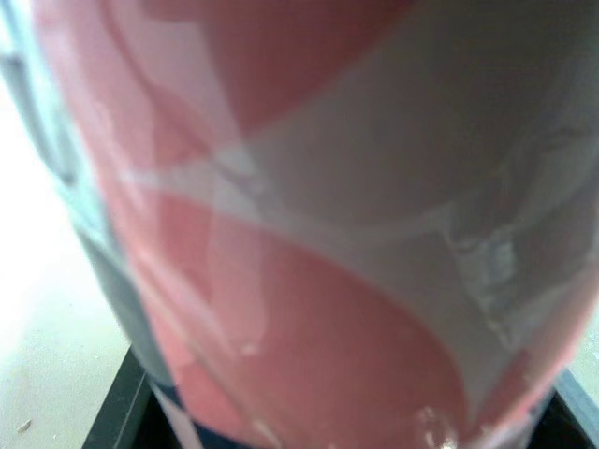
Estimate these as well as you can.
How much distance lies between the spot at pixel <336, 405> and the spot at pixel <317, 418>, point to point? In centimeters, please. 0.5 cm
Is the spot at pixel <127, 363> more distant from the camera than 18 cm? no
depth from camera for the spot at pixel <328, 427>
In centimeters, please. 8.4 cm
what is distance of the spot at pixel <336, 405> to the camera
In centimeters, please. 8.7 cm
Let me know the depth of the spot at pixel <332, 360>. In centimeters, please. 9.3 cm
